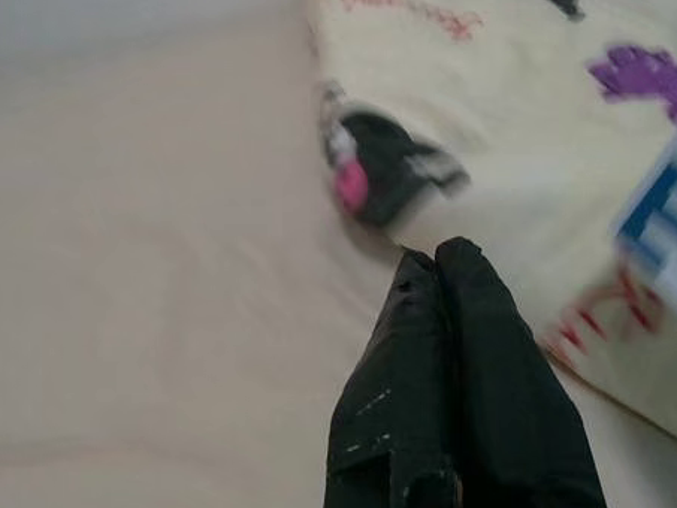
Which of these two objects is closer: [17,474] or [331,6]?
[17,474]

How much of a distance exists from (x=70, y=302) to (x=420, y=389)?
0.456 meters

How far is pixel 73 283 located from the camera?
487mm

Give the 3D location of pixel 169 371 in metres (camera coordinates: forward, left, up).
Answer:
(0.411, 0.110, -0.076)

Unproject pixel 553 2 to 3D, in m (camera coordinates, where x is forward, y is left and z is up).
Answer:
(0.587, -0.217, 0.254)

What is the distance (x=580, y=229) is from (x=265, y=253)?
9.36 inches

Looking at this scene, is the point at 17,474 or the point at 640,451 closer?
the point at 640,451

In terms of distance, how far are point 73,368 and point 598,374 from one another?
333mm

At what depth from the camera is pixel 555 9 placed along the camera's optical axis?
580 mm

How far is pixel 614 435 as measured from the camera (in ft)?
1.045

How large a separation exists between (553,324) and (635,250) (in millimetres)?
136

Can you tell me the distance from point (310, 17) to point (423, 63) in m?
0.184

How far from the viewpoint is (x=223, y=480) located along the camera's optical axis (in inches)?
13.79

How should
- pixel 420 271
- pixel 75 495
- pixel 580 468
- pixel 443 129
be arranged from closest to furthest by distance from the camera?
pixel 580 468 → pixel 420 271 → pixel 75 495 → pixel 443 129

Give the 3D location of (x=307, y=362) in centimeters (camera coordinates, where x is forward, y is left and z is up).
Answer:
(39.6, 2.0, -6.8)

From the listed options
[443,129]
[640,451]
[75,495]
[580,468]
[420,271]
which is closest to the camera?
[580,468]

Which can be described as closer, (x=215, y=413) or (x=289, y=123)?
(x=215, y=413)

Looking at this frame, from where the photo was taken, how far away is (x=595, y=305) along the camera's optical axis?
318 millimetres

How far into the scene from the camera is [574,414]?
0.069 m

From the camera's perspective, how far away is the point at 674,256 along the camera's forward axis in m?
0.196

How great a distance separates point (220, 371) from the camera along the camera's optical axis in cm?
40.3

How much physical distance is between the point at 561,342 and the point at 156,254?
31.4cm

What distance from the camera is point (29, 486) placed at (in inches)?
14.58
